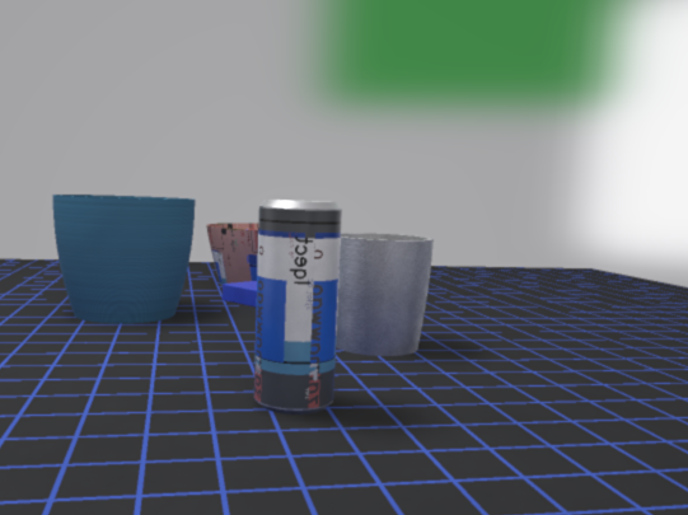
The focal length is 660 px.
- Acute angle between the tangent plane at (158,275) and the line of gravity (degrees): 11
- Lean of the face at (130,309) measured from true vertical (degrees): 17
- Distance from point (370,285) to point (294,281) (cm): 17.3
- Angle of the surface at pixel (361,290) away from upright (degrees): 4
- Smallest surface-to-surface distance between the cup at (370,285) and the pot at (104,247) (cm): 16.4
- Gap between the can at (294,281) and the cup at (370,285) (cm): 11.8
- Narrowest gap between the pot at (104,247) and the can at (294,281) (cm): 24.2
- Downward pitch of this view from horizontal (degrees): 6
